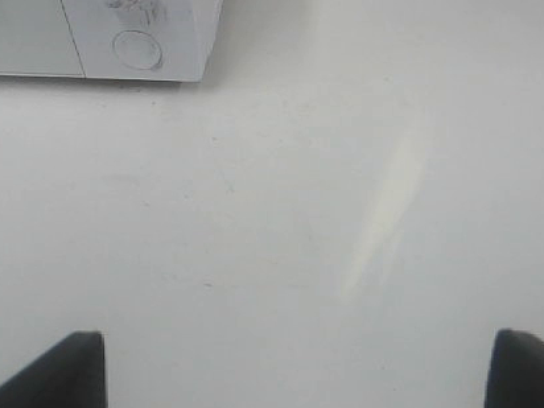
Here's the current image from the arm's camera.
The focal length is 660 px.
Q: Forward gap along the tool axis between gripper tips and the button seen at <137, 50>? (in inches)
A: Looking down the gripper's axis, the fingertips are behind the button seen at <137, 50> by 16.0 inches.
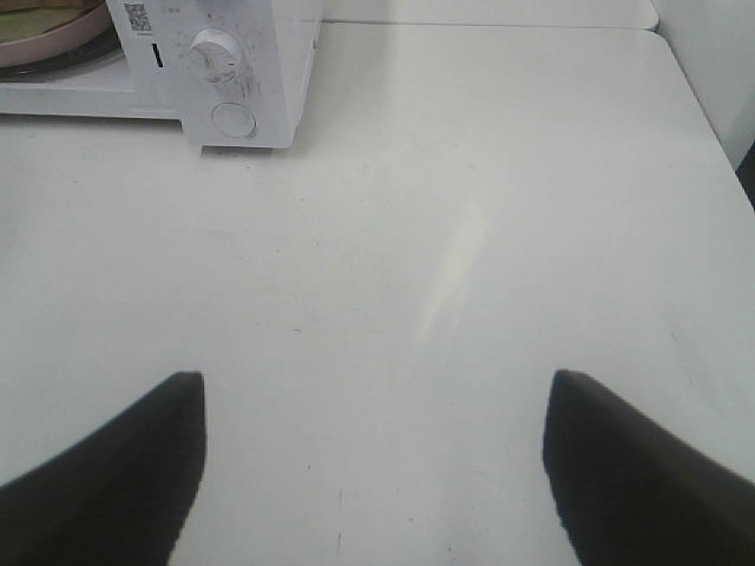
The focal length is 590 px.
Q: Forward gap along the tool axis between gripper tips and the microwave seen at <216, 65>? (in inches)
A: Looking down the gripper's axis, the fingertips are behind the microwave seen at <216, 65> by 14.2 inches.
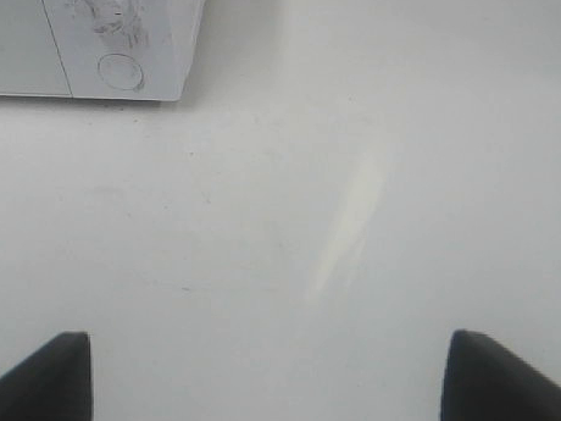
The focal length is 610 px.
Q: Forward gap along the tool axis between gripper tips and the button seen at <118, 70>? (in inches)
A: Looking down the gripper's axis, the fingertips are behind the button seen at <118, 70> by 15.9 inches.
